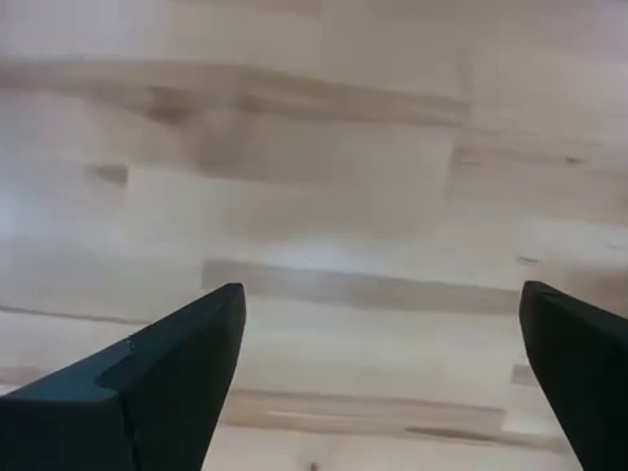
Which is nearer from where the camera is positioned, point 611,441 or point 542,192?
point 611,441

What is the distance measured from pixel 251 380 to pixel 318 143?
0.466 feet

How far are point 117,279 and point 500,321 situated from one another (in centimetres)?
22.2

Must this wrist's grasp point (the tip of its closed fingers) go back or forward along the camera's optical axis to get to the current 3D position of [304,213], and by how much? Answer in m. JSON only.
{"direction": "forward", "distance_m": 0.131}

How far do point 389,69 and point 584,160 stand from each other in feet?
0.394

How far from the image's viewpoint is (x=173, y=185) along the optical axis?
240 millimetres

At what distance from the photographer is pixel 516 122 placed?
22.4cm

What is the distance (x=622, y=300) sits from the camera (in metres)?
0.236

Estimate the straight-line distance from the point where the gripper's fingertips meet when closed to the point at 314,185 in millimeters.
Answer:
138

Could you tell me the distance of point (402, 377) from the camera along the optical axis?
0.249 meters

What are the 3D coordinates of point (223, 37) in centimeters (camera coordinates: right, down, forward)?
(-4.7, -10.4, 22.7)

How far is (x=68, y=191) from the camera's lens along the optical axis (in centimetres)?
24.3

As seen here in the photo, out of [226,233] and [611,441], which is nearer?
[611,441]

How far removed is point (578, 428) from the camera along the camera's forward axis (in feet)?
0.287

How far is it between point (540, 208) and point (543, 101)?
0.193 feet

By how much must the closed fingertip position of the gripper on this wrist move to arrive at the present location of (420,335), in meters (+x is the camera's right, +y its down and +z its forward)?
(0.043, 0.040, 0.137)

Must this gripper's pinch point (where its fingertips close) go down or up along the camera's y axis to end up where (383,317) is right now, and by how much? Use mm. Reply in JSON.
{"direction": "down", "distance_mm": 29}

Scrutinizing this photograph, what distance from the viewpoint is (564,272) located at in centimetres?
23.5

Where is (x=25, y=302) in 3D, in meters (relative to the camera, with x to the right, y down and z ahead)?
(-0.162, 0.038, 0.253)

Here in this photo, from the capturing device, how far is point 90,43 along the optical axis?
0.756 feet

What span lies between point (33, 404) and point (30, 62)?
0.809ft

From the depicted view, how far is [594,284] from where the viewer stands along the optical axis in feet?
0.772

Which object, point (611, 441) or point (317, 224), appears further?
point (317, 224)

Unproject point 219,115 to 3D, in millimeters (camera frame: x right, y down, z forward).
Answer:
(-50, -64, 233)

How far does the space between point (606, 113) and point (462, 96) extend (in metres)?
0.081
